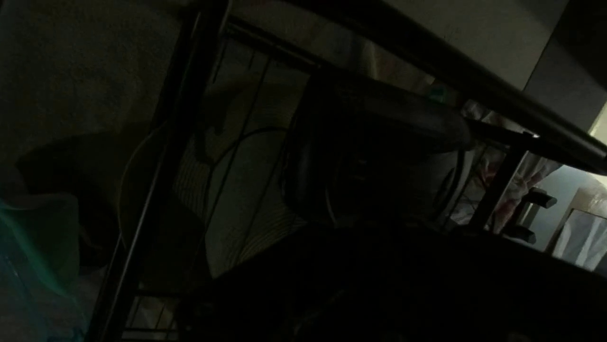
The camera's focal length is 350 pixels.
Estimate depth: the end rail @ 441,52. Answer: That's 145 mm.
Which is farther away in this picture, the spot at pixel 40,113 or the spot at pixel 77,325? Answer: The spot at pixel 77,325 is more distant.
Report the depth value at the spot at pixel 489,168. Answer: 713 mm from the camera.
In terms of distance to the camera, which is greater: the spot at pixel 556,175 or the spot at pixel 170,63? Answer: The more distant is the spot at pixel 556,175.
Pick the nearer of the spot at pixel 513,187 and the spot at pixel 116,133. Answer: The spot at pixel 116,133 is the nearer one.
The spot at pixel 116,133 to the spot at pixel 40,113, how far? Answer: Straight line: 86 mm.
